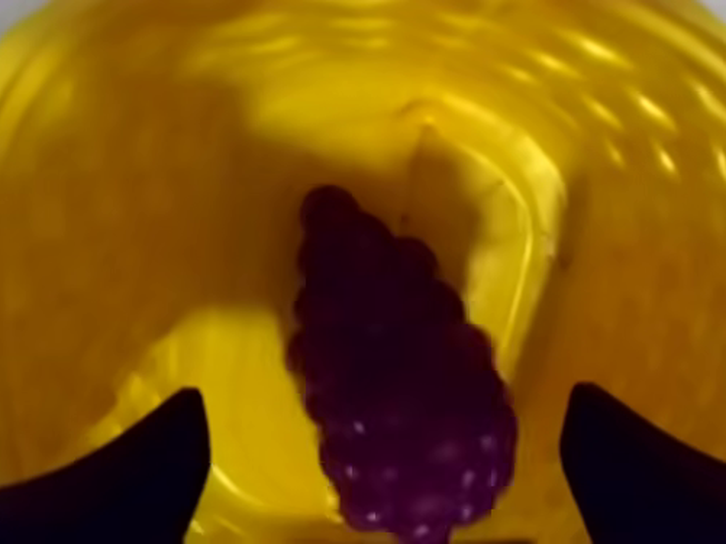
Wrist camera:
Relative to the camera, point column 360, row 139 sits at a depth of 19cm.
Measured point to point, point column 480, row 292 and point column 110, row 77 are 14cm apart.
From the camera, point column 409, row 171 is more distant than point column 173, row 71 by 6cm.
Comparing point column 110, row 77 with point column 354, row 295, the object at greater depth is point column 354, row 295.
